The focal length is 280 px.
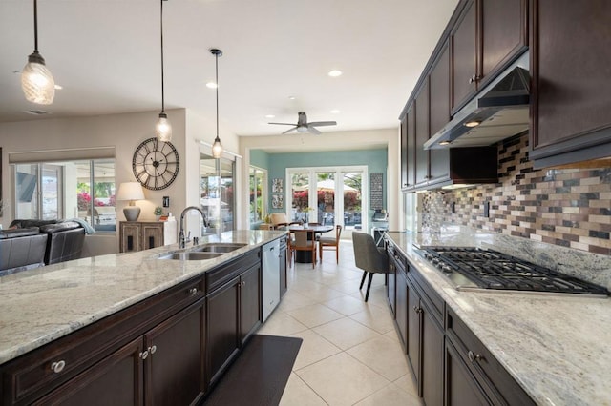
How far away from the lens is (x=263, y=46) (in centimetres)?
296

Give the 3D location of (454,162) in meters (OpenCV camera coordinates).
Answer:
(1.08, -0.29, 2.06)

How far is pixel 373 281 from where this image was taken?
447 centimetres

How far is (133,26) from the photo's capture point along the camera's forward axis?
259 centimetres

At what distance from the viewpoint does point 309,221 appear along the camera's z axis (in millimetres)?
8734

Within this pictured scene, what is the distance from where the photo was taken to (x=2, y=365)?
733mm

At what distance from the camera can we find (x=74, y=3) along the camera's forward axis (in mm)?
2299

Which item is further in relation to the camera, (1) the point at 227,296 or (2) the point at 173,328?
(1) the point at 227,296

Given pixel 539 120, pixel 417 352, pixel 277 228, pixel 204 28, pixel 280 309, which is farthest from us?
pixel 277 228

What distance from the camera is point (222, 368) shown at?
1.97 m

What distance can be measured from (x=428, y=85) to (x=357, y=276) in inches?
126

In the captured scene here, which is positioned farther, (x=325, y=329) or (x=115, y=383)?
(x=325, y=329)

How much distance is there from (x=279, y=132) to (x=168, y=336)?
19.0 feet

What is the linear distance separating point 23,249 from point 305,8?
14.8ft

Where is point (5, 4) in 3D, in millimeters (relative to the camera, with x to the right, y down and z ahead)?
(-2428, -1610, 2301)

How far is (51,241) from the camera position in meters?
4.15

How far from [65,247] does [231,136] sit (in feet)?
12.1

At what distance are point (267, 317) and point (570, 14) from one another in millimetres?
3047

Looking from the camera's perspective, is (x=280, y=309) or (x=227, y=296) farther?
(x=280, y=309)

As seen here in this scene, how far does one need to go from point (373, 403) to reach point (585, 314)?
1.36m

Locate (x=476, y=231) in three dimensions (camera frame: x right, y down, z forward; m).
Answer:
(1.40, 0.23, 2.33)

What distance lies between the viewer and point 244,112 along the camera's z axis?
5191 mm

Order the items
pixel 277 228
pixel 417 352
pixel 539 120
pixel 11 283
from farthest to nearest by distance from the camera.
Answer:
pixel 277 228 → pixel 417 352 → pixel 11 283 → pixel 539 120
